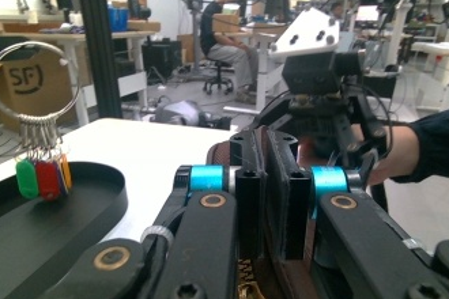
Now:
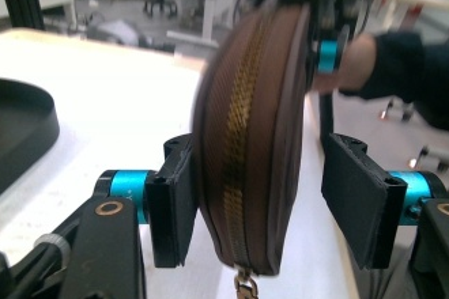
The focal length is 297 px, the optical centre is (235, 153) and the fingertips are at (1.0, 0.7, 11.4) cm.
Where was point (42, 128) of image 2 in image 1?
[116, 202]
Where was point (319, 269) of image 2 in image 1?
out of view
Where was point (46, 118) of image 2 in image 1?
[119, 194]
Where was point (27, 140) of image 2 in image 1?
[103, 214]
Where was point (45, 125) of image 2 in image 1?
[118, 200]
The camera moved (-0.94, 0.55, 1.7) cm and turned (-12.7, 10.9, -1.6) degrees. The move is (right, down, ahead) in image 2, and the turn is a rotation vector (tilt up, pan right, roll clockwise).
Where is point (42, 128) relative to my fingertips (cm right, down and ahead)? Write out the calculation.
Match in image 1: (116, 202)
Lens distortion: small
Without the rotation = (116, 202) rotated by (12.7, -10.9, 1.6) degrees = (45, 133)
Parallax in y = 133 - 128 = 5 px, too small to triangulate
Estimated depth ≈ 27.1 cm
Right of the camera ≈ -17.8 cm
Down from the camera ≈ -2.3 cm
Offset = (right, down, depth) - fingertips = (-17.8, -2.3, 27.1) - (1.0, 0.7, 11.4) = (-18.8, -3.0, 15.7) cm
Would the fingertips close on that exact spot? no
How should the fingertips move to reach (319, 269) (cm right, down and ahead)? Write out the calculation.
Match in image 1: out of view, so can't triangulate
Estimated depth ≈ 22.6 cm
Right of the camera = (x - centre x) · depth / focal length = (319 - 235) · 22.6 / 297 = 6.4 cm
Down from the camera = (y - centre y) · depth / focal length = (269 - 153) · 22.6 / 297 = 8.8 cm
Offset = (right, down, depth) - fingertips = (6.4, 8.8, 22.6) - (1.0, 0.7, 11.4) = (5.4, 8.1, 11.2) cm
Would the fingertips close on that exact spot? no
